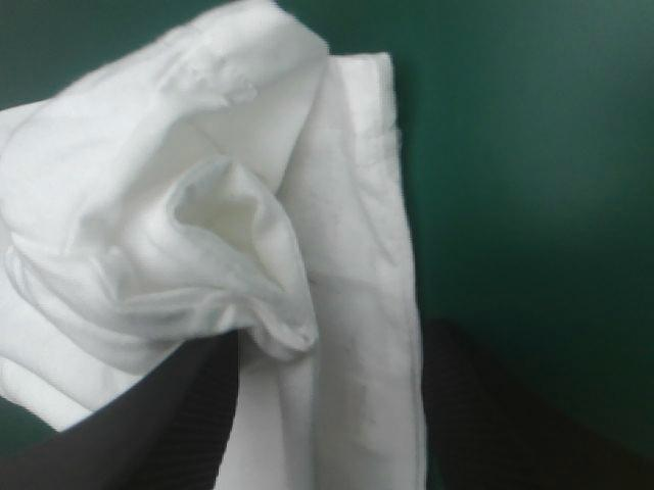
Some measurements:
the surface at (449,205) range from camera (mm)	112
the surface at (113,211) distance from viewpoint (mm)	110
the surface at (376,196) camera range (mm)	119
range the surface at (141,349) to the surface at (449,205) (mm)	77
the surface at (423,131) range from camera (mm)	112
